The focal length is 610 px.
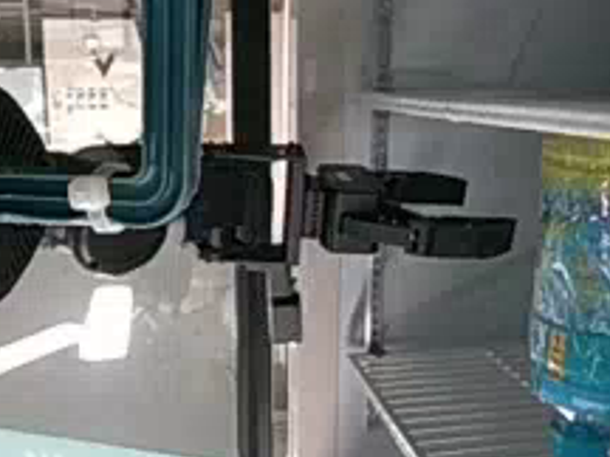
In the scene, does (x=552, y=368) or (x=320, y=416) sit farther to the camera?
(x=320, y=416)

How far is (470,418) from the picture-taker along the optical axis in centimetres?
58.6

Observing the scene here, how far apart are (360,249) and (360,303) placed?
206 mm

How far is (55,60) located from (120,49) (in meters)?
0.082

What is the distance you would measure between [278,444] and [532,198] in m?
0.409

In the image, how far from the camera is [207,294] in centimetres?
70.3

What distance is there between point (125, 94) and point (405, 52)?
32.2 centimetres

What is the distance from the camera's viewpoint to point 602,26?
68.0 cm

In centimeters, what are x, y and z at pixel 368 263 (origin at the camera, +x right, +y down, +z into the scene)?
(6.8, 3.8, 69.2)

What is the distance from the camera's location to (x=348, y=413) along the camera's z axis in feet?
2.398

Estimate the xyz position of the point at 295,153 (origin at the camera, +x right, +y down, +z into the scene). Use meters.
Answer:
(-0.009, -0.061, 0.499)

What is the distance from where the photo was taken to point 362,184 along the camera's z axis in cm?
50.1

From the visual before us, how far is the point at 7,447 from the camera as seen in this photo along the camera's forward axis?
2.577ft

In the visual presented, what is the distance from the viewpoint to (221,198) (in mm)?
499

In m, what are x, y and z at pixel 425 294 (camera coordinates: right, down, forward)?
(0.134, 0.074, 0.719)

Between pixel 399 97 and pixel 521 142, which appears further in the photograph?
pixel 521 142

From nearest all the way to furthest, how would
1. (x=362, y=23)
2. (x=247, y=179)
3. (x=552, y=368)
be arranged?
1. (x=552, y=368)
2. (x=247, y=179)
3. (x=362, y=23)

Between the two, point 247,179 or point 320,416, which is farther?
point 320,416

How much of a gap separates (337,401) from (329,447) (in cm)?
5.7

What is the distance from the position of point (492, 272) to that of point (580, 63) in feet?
0.812

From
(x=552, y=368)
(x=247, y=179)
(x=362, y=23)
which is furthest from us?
(x=362, y=23)

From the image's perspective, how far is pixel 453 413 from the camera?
594 millimetres

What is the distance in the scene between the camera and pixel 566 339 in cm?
35.3
